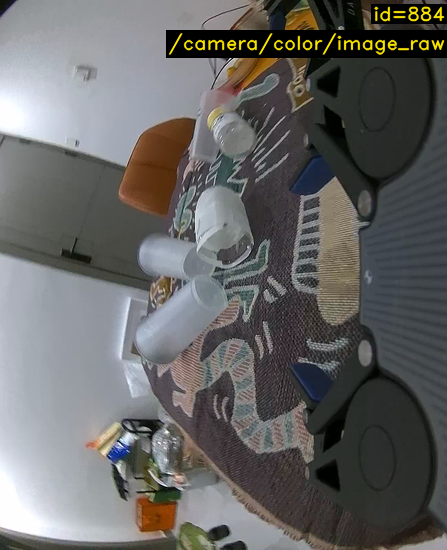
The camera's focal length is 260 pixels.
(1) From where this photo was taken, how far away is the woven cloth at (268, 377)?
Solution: 9.5 inches
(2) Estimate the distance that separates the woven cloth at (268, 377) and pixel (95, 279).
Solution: 67.5 inches
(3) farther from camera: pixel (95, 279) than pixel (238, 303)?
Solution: Yes
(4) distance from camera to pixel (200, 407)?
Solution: 12.9 inches
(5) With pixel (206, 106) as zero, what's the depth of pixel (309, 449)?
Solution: -10.0 inches
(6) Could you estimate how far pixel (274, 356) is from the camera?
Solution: 9.6 inches
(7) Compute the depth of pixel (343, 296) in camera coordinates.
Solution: 7.7 inches
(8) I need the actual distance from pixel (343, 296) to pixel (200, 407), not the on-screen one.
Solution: 9.9 inches
